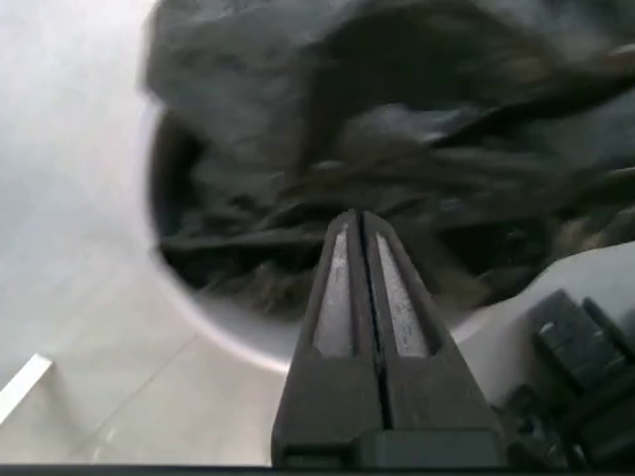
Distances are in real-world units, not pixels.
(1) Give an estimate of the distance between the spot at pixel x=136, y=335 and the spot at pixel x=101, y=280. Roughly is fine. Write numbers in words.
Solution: eighty-seven millimetres
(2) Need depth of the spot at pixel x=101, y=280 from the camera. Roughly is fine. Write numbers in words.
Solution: five hundred thirty-eight millimetres
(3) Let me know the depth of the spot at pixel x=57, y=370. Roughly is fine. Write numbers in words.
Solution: five hundred ninety-nine millimetres
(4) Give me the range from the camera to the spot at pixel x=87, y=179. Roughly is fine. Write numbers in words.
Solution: four hundred eighty-four millimetres
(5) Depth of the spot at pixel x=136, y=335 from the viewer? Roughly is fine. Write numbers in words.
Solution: five hundred seventy millimetres
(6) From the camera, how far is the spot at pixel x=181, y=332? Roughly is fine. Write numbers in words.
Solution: five hundred sixty-eight millimetres
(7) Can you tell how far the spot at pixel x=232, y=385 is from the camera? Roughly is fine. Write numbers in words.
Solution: six hundred four millimetres
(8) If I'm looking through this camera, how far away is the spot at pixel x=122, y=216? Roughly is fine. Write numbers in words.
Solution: five hundred three millimetres
